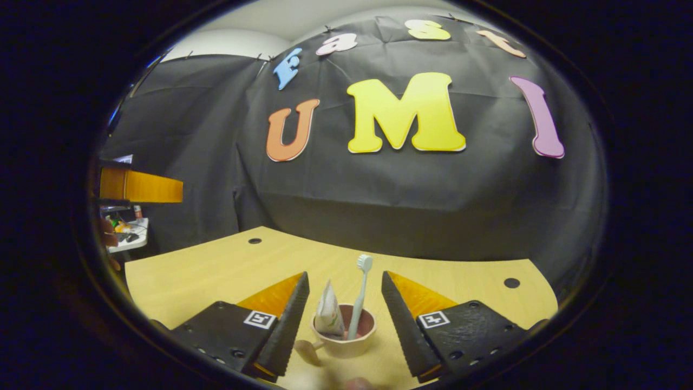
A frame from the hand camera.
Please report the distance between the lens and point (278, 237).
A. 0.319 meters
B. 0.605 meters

B

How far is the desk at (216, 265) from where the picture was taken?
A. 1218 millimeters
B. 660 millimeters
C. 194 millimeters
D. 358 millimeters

D

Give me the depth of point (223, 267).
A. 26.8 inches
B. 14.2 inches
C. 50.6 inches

B

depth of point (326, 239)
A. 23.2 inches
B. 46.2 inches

A

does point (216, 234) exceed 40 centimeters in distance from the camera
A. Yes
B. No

A

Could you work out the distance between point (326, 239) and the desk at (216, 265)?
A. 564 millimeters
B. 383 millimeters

B

